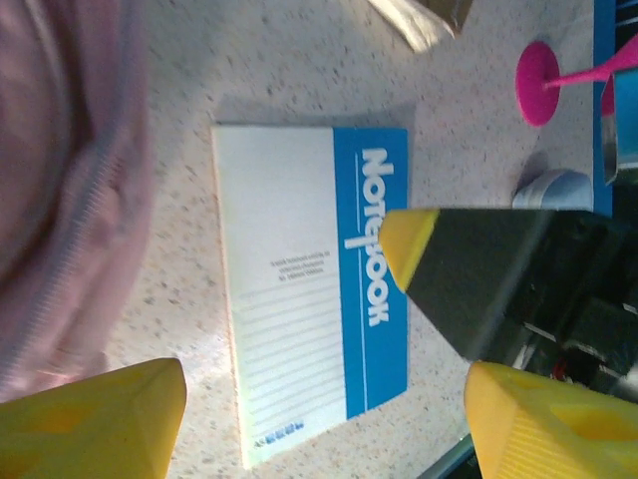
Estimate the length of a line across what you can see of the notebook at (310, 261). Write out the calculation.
Physical span ≈ 20.1 cm
Opposite edges: (310, 126), (310, 437)
Span in pixels = 437 - 126 = 311 px
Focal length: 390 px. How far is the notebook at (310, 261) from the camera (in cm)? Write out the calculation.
Depth = focal length · physical span / span in pixels = 390 · 20.1 / 311 = 25.2 cm
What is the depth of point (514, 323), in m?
0.134
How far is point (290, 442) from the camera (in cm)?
24.9
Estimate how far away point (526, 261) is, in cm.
12.8
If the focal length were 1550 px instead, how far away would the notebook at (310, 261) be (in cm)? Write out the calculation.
Depth = focal length · physical span / span in pixels = 1550 · 20.1 / 311 = 100.2 cm
